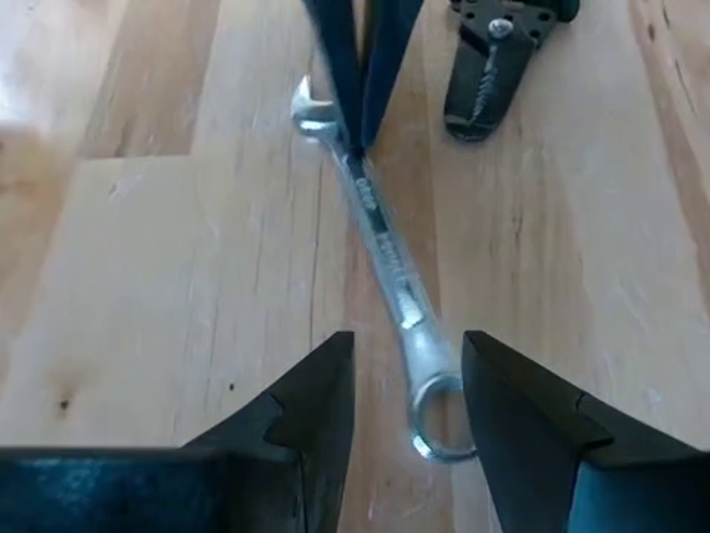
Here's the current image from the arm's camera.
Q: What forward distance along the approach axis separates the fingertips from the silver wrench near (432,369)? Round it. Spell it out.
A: Two centimetres
